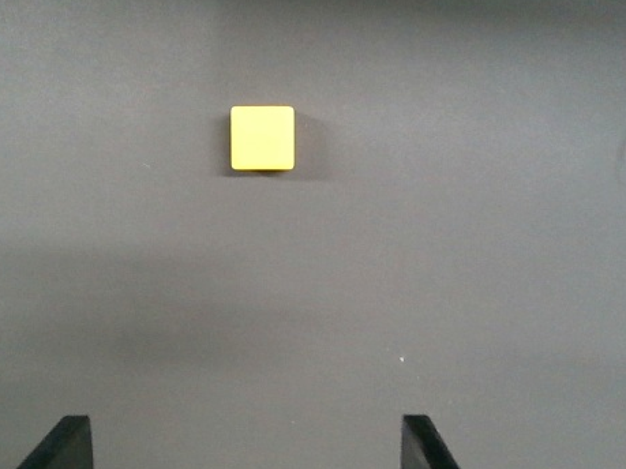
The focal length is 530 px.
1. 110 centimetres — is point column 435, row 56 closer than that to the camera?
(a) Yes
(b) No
(a)
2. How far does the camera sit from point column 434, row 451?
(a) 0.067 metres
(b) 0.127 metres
(b)
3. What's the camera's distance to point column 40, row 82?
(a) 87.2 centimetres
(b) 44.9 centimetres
(b)
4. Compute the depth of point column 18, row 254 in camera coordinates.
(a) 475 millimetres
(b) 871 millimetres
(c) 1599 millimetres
(a)
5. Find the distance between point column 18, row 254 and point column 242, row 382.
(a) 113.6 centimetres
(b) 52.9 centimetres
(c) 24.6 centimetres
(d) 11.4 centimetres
(c)
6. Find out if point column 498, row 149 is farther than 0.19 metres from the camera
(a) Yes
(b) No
(a)
